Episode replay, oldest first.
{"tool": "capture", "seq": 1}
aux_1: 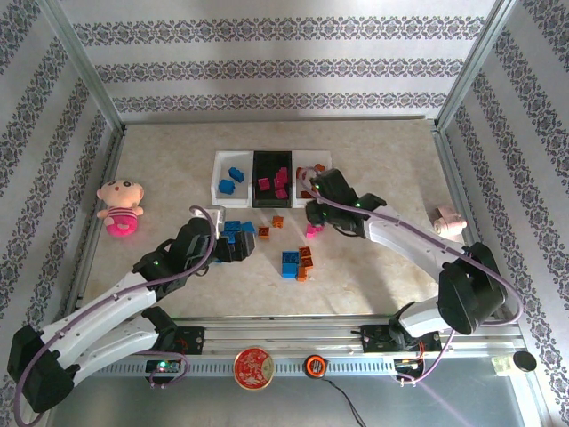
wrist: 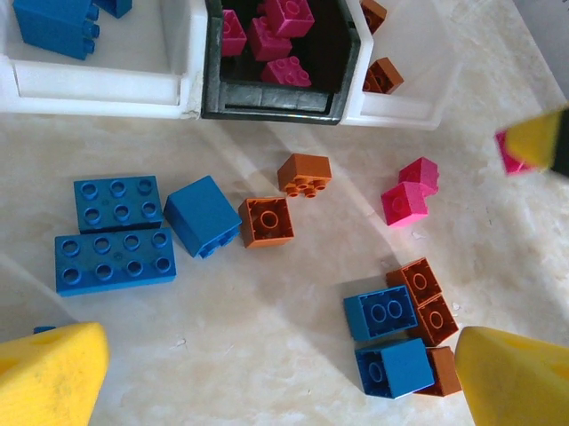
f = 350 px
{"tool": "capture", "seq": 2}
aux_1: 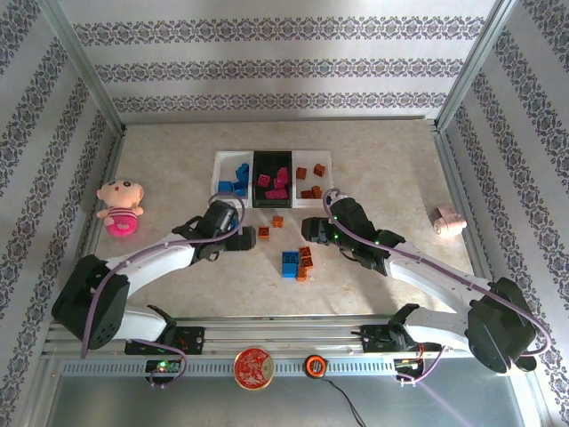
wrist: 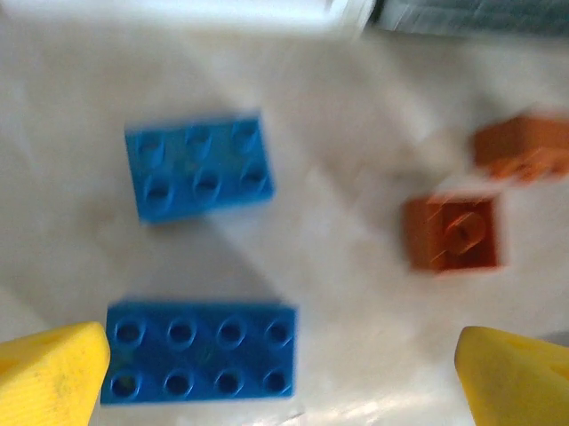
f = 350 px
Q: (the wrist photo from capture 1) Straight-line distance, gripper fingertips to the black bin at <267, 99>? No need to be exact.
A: 8 in
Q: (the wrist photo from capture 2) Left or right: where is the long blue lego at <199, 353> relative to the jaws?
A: Left
